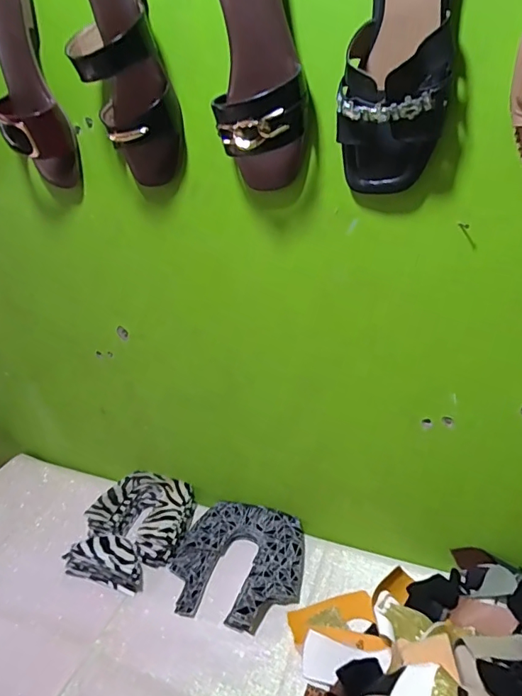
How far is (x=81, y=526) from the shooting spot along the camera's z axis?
86.6 centimetres

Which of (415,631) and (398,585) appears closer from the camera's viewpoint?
(415,631)

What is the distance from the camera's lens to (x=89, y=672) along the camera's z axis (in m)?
0.65

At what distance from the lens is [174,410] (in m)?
0.83

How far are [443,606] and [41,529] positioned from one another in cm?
68.0

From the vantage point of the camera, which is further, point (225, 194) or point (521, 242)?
point (225, 194)

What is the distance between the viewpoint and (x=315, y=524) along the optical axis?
783 millimetres

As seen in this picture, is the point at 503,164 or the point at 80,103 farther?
the point at 80,103

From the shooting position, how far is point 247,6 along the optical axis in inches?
17.34

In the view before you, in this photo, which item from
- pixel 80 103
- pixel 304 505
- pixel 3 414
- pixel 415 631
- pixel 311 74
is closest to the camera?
pixel 311 74

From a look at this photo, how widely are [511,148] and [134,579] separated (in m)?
0.73

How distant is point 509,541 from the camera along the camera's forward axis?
65.0cm

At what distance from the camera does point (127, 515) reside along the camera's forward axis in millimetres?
841

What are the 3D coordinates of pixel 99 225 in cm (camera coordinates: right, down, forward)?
(-22.1, -16.7, 66.3)

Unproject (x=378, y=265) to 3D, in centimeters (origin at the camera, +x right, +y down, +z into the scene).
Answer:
(13.2, -9.3, 54.4)

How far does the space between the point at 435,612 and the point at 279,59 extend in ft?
2.24

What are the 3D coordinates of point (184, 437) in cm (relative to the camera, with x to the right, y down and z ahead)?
(-13.5, 15.7, 85.1)

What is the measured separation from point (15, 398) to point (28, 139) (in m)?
0.63

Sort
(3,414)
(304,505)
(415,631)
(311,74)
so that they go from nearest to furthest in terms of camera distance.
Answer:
(311,74) → (415,631) → (304,505) → (3,414)

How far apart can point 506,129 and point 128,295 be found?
19.78 inches

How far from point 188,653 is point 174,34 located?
0.75 meters

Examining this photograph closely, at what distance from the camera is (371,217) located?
51.4 cm

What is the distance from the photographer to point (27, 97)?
592mm
